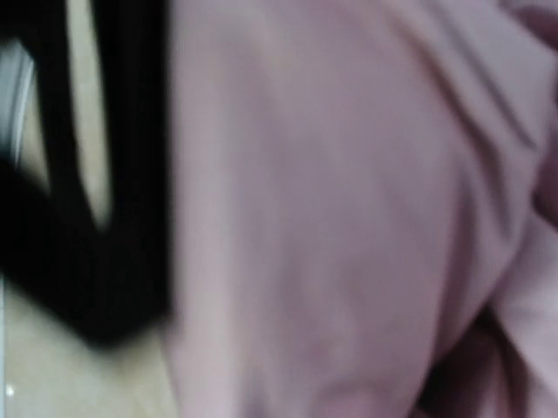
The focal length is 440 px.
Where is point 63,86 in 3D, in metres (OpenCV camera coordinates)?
(-0.056, -0.033, 0.110)

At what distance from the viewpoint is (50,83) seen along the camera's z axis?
0.353 feet

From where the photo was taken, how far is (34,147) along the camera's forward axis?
0.196m

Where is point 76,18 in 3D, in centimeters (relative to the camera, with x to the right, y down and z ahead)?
(-9.5, -9.1, 19.2)

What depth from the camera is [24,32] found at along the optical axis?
0.340ft

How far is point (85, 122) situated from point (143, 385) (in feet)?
0.356

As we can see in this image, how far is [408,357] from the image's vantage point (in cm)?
9.0

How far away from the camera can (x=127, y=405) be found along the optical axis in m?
0.145

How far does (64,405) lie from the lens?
164 millimetres

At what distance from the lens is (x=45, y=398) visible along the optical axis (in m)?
0.171

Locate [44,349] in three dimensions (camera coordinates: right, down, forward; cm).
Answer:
(-9.9, 6.1, 17.4)

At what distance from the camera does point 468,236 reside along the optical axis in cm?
9.4

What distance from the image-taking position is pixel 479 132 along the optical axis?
0.325ft

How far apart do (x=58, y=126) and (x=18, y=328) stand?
0.126 m
